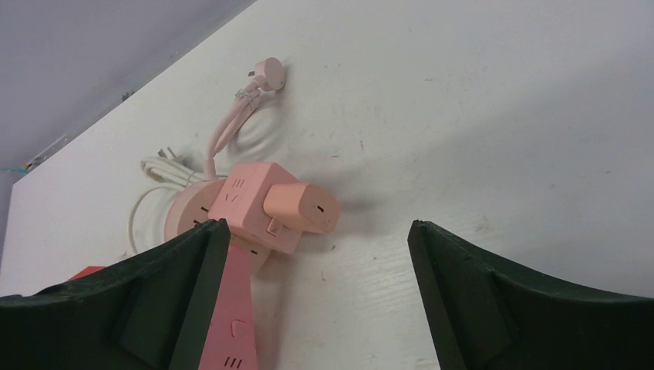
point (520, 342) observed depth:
7 cm
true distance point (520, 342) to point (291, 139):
32 cm
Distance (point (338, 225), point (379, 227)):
4 cm
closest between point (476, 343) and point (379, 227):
Point (476, 343)
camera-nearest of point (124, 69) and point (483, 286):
Point (483, 286)
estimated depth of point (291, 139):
37 cm
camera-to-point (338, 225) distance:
32 cm
